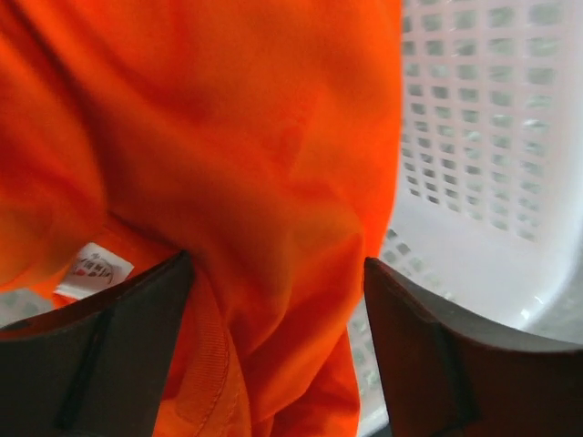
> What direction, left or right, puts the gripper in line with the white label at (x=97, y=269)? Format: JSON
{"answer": "left"}
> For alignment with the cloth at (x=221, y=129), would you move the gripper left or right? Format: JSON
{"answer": "left"}
